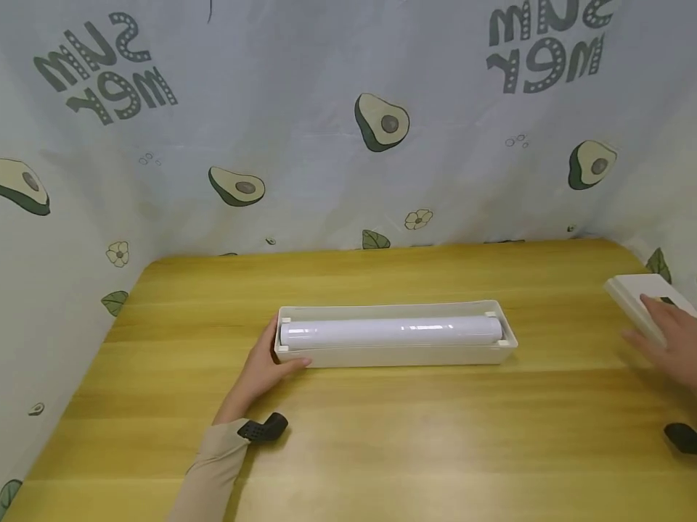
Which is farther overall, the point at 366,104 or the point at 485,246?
the point at 485,246

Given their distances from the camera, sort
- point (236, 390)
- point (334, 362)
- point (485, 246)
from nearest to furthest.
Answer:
point (236, 390), point (334, 362), point (485, 246)

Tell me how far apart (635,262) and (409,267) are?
421mm

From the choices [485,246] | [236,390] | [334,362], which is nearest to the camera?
[236,390]

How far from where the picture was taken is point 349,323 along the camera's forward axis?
1.672 feet

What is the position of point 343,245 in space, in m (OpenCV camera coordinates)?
(-0.011, -0.036, 0.719)

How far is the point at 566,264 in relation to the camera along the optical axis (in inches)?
26.41

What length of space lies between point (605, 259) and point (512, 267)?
18.4 centimetres

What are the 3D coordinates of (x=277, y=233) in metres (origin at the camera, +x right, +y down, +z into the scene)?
(-0.148, -0.063, 0.693)

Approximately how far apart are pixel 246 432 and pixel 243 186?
1.401ft

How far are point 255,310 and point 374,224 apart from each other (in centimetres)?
29.6

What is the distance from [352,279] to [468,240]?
26.9cm

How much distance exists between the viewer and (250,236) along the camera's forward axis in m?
0.688

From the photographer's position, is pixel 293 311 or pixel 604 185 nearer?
pixel 293 311

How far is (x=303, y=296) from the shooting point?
0.612m

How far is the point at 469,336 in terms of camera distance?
0.506 meters

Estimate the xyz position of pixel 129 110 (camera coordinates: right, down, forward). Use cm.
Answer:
(-33.5, -25.5, 49.5)

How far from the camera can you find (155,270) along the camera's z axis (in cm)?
66.9

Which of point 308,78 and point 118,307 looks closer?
point 308,78

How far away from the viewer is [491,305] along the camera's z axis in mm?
533

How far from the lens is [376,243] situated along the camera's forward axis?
72.2 cm

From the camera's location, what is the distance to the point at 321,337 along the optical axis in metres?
0.504

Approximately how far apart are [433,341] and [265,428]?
267 millimetres
